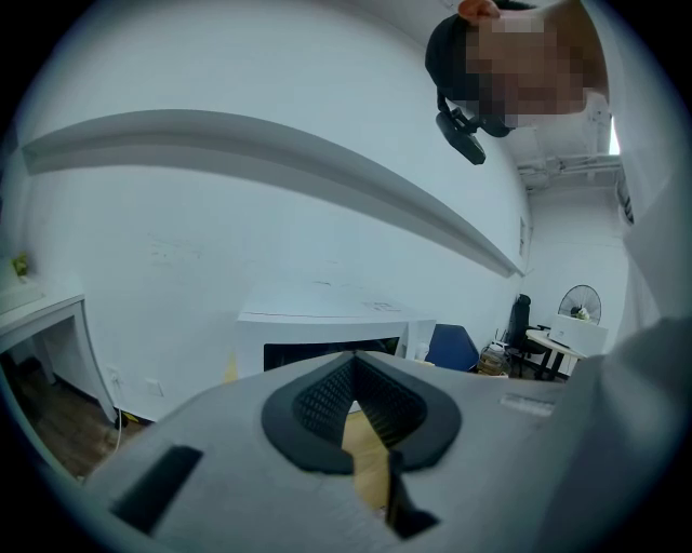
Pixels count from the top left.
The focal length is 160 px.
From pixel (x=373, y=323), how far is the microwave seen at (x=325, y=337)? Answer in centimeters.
9.2 centimeters.

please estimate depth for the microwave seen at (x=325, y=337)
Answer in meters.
0.256 meters.

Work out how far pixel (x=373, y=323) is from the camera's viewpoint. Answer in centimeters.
29.3 centimeters.

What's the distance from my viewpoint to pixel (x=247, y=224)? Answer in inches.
20.7 inches.

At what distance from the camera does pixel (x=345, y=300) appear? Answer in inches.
16.6 inches.

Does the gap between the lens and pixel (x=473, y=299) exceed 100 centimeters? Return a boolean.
True

